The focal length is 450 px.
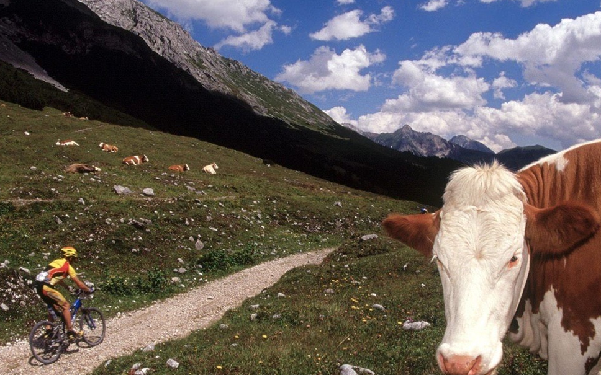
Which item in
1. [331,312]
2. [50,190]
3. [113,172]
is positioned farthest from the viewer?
[113,172]

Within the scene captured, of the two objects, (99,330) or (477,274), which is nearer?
(477,274)

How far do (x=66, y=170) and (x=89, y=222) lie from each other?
1138 cm

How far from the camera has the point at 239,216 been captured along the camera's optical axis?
28.1m

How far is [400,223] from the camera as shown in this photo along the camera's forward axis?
4.68 meters

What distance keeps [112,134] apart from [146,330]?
38331mm

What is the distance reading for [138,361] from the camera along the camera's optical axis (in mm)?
9825

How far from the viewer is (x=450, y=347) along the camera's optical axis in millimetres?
3562

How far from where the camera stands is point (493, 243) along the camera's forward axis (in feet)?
12.3

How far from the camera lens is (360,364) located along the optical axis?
26.0ft

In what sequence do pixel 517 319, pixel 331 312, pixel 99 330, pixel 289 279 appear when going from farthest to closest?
1. pixel 289 279
2. pixel 99 330
3. pixel 331 312
4. pixel 517 319

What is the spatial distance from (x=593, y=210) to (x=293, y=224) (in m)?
27.8

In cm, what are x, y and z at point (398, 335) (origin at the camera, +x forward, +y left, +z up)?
(957, -203, -308)

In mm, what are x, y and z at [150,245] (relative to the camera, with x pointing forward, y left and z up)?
(20660, 6951, -2699)

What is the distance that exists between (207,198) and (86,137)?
1982 cm

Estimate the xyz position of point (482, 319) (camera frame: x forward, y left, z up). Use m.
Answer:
(3.64, -1.42, -1.03)

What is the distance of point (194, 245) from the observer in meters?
22.5

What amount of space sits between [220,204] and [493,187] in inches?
1024

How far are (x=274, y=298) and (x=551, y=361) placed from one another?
453 inches

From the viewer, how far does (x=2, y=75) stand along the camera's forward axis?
57648 mm

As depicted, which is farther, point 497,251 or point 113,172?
point 113,172

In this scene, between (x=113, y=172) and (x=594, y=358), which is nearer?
(x=594, y=358)

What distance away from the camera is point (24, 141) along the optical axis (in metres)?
35.6
